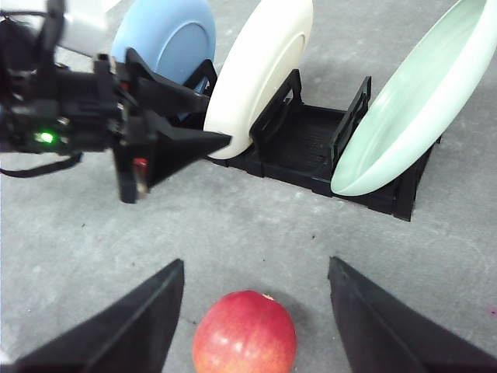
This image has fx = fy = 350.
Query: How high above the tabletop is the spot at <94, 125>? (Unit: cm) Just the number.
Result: 17.9
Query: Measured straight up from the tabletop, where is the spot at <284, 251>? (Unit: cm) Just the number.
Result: 0.0
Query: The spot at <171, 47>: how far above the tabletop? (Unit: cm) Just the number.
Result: 13.6
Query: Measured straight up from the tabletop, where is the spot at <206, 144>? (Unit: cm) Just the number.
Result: 12.1
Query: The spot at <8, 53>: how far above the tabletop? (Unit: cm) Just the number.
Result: 23.9
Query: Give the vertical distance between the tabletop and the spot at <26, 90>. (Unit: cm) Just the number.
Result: 21.8
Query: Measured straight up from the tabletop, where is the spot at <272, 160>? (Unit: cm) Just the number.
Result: 1.7
